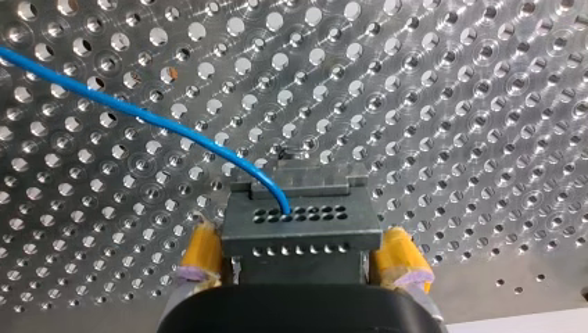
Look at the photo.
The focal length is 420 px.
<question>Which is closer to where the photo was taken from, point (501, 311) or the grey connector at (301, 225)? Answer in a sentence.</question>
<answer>Depth-wise, of point (501, 311) and the grey connector at (301, 225), the nearer is the grey connector at (301, 225).</answer>
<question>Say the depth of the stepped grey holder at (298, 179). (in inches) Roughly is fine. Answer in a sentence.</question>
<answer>The distance between the lens and the stepped grey holder at (298, 179) is 5in.</answer>
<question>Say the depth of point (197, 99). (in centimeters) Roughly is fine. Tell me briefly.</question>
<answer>The estimated depth of point (197, 99) from the camera is 23cm.</answer>
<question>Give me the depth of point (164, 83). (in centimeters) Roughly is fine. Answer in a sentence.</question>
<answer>Seen from the camera, point (164, 83) lies at a depth of 23cm.</answer>
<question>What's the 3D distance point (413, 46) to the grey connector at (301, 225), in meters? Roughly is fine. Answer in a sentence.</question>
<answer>Between point (413, 46) and the grey connector at (301, 225), the distance is 0.15m.</answer>
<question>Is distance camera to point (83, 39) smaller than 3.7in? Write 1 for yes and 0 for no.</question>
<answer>0</answer>
